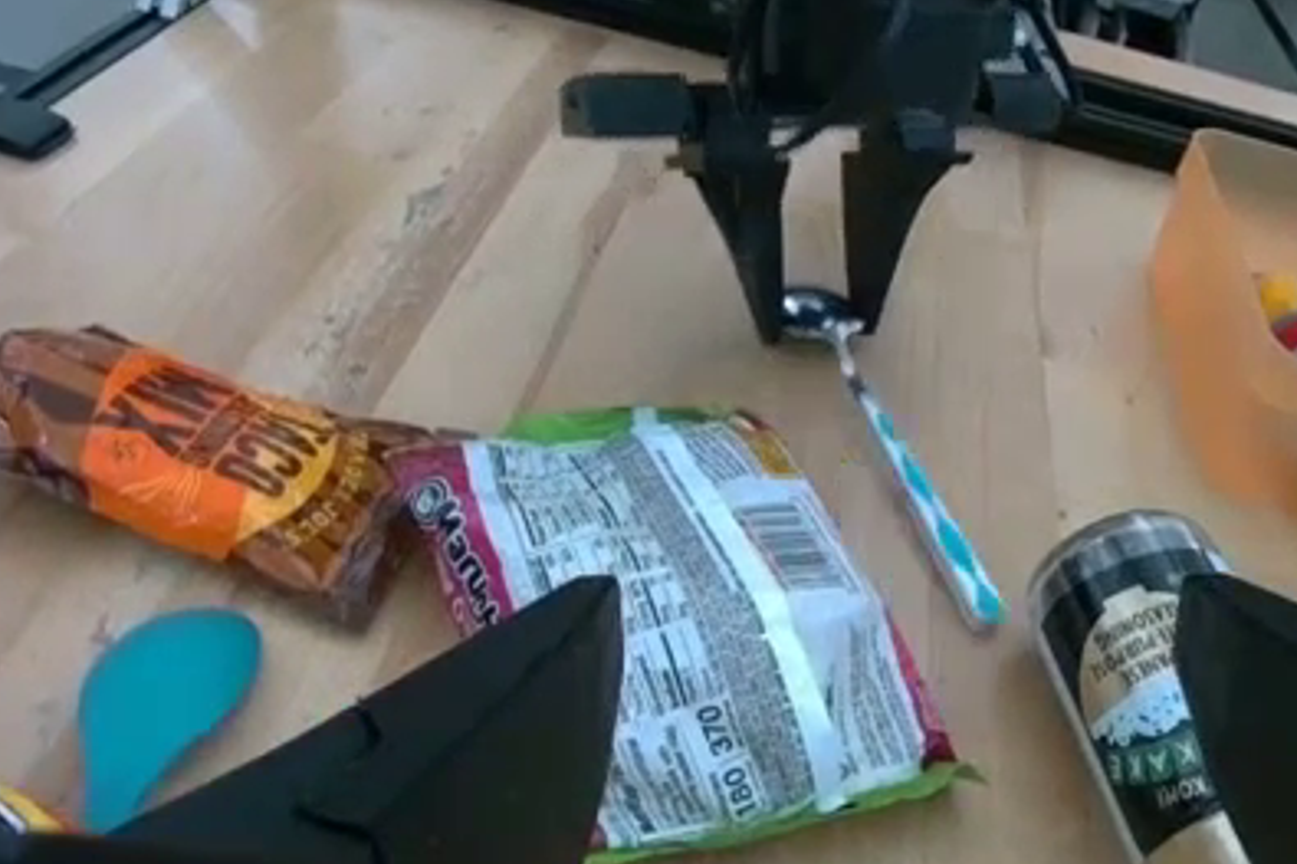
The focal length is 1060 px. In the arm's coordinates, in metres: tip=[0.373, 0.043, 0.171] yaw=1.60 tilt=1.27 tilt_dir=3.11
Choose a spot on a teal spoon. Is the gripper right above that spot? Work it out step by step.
Teal spoon: at (172, 678)
Spot straight below the gripper: below the image
Error right in the image ≈ -0.135 m
Error up in the image ≈ 0.088 m
Image right, in the arm's axes = (cos(yaw), sin(yaw)) = (cos(1.60), sin(1.60)) = (-0.029, 1.000)
Image up, in the arm's axes = (-sin(yaw), cos(yaw)) = (-1.000, -0.029)
Move = error right × image right + error up × image up = -0.135 × (-0.029, 1.000) + 0.088 × (-1.000, -0.029) = (-0.084, -0.138) m
Goal = tip + move = (0.373, 0.043) + (-0.084, -0.138) = (0.289, -0.095) m
Length of the move = √((-0.084)² + (-0.138)²) = 0.162 m
Lined up (within 0.02 m)? 0.162 ≥ 0.02, so no
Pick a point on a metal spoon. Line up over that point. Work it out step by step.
Metal spoon: at (822, 317)
Spot straight below the gripper: below the image
Error right in the image ≈ 0.024 m
Error up in the image ≈ 0.276 m
Image right, in the arm's axes = (cos(yaw), sin(yaw)) = (cos(1.60), sin(1.60)) = (-0.029, 1.000)
Image up, in the arm's axes = (-sin(yaw), cos(yaw)) = (-1.000, -0.029)
Move = error right × image right + error up × image up = 0.024 × (-0.029, 1.000) + 0.276 × (-1.000, -0.029) = (-0.277, 0.016) m
Goal = tip + move = (0.373, 0.043) + (-0.277, 0.016) = (0.096, 0.059) m
Length of the move = √((-0.277)² + 0.016²) = 0.277 m
Lined up to begin with (within 0.02 m)? 0.277 ≥ 0.02, so no
